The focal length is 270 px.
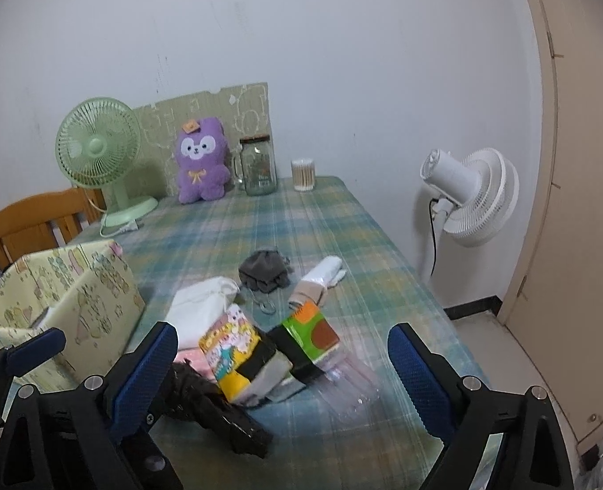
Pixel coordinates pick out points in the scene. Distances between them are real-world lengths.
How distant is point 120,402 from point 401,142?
2.742 ft

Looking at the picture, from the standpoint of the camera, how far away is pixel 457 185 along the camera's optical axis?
601mm

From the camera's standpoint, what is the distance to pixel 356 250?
38.7cm

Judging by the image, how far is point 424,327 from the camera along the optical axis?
0.806ft

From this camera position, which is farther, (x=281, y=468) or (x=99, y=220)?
(x=99, y=220)

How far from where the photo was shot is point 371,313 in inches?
10.71

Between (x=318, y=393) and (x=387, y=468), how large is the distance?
85mm

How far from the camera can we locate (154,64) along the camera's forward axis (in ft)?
1.784

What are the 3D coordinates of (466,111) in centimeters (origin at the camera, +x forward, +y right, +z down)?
(69.1, 54.3, -43.3)

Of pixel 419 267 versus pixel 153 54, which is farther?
pixel 419 267

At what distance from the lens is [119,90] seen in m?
0.554

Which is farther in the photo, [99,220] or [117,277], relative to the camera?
[99,220]

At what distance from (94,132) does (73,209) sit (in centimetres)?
39.0

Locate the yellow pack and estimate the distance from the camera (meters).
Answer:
[231,351], 0.187 meters

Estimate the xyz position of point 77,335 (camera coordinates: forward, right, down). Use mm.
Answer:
(159, -184, 75)

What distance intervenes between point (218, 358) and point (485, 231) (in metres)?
0.648

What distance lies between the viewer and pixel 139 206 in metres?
0.614

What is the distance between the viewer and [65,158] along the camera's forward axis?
16.49 inches
